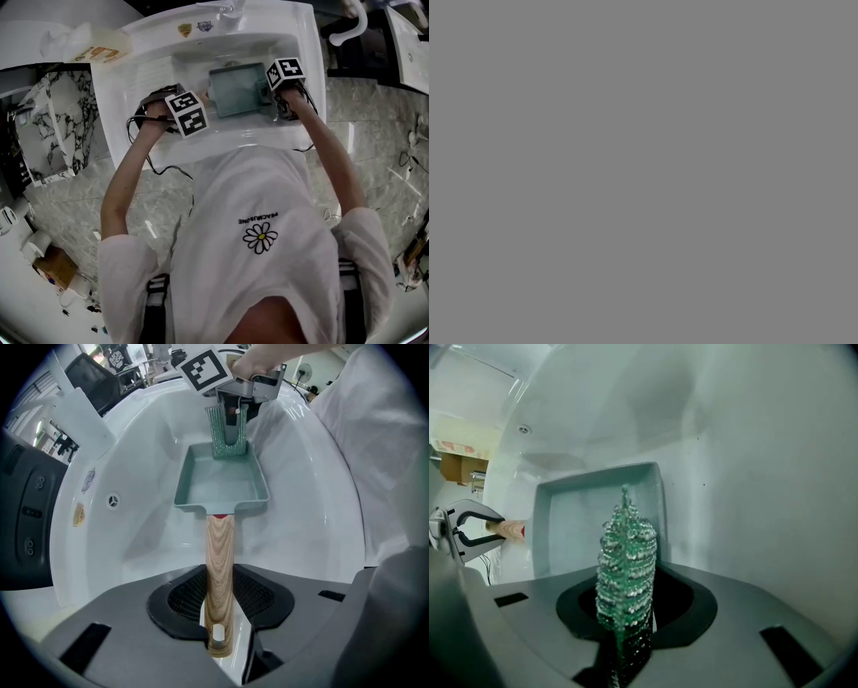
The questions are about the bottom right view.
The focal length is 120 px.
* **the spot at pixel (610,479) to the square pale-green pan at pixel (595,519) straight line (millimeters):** 61
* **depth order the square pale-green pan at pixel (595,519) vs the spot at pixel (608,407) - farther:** square pale-green pan at pixel (595,519)
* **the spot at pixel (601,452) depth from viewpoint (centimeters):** 17
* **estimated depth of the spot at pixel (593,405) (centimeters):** 10
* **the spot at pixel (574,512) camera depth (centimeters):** 17
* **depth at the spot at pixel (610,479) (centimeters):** 15
